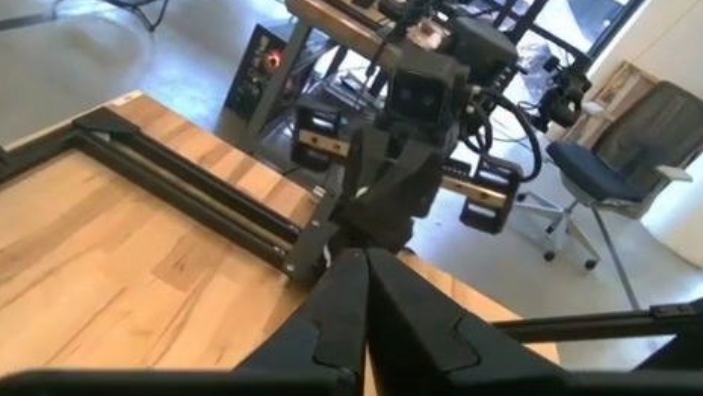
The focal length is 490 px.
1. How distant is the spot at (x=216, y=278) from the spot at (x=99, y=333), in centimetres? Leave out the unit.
14.1
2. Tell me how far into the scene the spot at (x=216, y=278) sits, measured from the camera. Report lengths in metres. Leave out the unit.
0.544
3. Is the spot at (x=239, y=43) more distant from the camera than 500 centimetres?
no
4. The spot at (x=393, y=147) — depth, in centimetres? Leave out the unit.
37.5
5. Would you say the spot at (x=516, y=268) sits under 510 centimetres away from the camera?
yes
